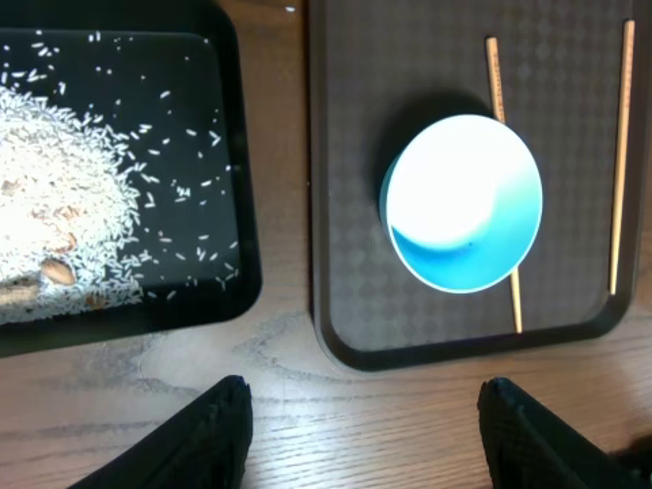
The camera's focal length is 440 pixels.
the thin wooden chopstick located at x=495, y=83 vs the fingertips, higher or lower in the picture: higher
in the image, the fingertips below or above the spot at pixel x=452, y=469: above
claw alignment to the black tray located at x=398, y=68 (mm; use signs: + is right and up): [24, 47]
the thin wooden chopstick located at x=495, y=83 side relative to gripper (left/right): right
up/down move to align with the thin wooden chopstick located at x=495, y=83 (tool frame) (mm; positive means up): 34
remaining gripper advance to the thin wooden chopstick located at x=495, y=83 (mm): 296
